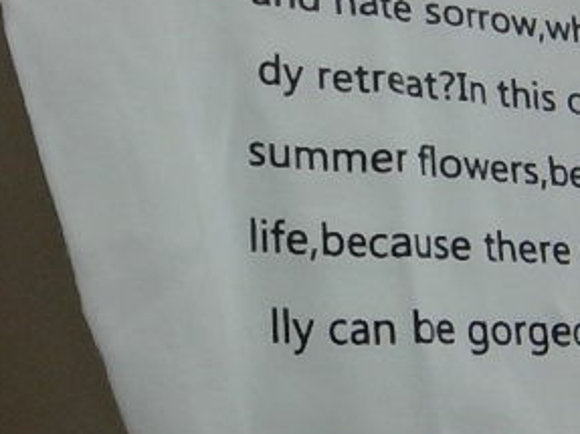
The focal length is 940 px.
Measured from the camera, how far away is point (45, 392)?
8.37 inches

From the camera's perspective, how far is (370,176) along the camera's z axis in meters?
0.255

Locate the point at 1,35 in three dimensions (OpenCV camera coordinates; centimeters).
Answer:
(-7.1, -4.5, 22.3)

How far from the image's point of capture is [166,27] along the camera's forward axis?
23.8 cm

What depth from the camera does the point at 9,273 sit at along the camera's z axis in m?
0.214

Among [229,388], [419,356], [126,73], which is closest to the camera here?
[229,388]

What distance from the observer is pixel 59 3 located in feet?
0.747

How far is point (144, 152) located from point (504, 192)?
0.107 metres

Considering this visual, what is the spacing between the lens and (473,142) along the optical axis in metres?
0.270

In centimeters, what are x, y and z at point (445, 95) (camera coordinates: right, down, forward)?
(4.4, -3.4, 26.9)

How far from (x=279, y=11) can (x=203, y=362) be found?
102mm

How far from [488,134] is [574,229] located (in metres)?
0.037

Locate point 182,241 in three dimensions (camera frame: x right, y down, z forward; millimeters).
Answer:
(-25, 6, 216)

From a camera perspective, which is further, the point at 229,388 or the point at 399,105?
the point at 399,105

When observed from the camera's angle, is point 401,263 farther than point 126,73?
Yes

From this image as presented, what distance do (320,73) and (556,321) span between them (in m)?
0.095

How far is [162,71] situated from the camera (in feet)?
0.764

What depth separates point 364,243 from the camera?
0.251m

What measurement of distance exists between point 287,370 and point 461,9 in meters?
0.118

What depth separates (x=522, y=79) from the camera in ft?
0.921

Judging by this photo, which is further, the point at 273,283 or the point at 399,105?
the point at 399,105

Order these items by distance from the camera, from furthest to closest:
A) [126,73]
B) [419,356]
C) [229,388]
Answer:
1. [419,356]
2. [126,73]
3. [229,388]

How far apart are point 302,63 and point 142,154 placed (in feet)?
0.188
